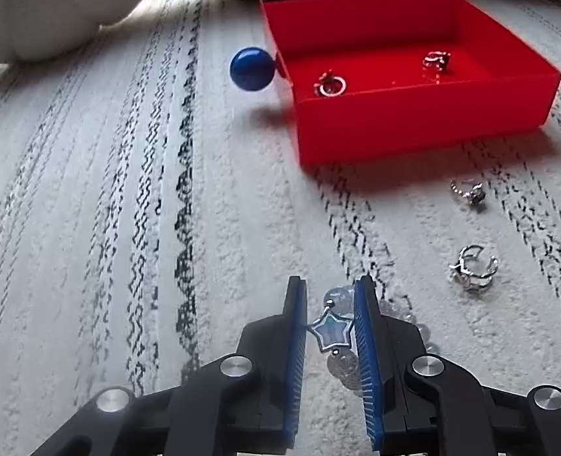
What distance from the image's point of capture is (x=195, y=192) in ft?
0.833

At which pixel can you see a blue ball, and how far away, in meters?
[251, 69], 0.272 meters

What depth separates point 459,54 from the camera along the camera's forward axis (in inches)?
13.32

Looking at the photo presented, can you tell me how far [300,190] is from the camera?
0.246 metres

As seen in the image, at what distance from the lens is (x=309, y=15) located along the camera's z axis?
0.333m

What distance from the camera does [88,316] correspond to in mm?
203

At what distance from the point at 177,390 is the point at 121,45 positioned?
47.2 cm

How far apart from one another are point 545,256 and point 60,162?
352mm

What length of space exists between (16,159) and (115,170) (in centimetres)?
12.4

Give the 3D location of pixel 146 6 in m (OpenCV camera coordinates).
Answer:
(-0.213, -0.328, 0.523)

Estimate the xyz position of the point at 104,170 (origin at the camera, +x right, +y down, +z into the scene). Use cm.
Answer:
(-13.3, -4.0, 28.0)

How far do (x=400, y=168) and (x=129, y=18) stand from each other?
0.467m

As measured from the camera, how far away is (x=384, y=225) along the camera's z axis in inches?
8.74

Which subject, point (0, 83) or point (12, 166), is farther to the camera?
point (0, 83)

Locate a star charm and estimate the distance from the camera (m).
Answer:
(329, 332), 0.123 m

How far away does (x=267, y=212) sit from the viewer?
237 mm

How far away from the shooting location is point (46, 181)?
0.280 meters

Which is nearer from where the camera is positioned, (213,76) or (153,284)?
(153,284)

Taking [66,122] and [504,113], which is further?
[66,122]
